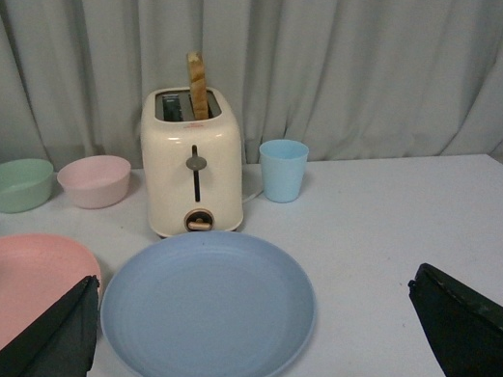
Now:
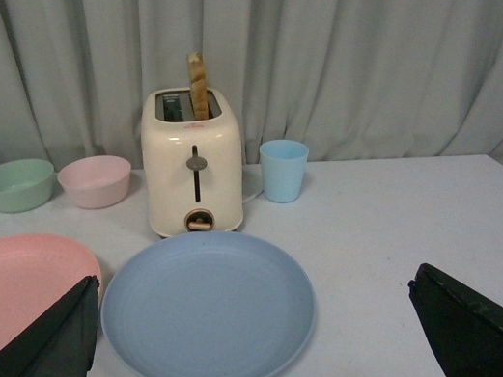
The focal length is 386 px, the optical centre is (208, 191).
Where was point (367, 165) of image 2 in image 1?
[367, 165]
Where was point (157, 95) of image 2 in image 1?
[157, 95]
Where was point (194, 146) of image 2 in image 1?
[194, 145]
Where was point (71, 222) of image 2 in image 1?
[71, 222]
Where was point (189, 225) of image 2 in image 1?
[189, 225]
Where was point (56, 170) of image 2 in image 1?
[56, 169]
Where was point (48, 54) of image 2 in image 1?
[48, 54]
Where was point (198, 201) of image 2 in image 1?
[198, 201]
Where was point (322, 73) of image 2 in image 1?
[322, 73]
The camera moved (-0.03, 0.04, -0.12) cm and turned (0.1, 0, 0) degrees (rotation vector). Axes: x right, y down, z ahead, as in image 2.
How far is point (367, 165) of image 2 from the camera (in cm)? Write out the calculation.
In image 1: (367, 165)
Lens distortion: small
Without the rotation = (367, 165) rotated by (-0.1, 0, 0) degrees = (367, 166)
Parallax in y = 166 - 165 = 1 px, too small to triangulate
Depth ≈ 74.7 cm
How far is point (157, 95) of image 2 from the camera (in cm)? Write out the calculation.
In image 1: (157, 95)
Lens distortion: small
Without the rotation = (157, 95) rotated by (-0.1, 0, 0) degrees = (157, 96)
Parallax in y = 96 - 95 = 1 px, too small to triangulate
Depth ≈ 61.6 cm
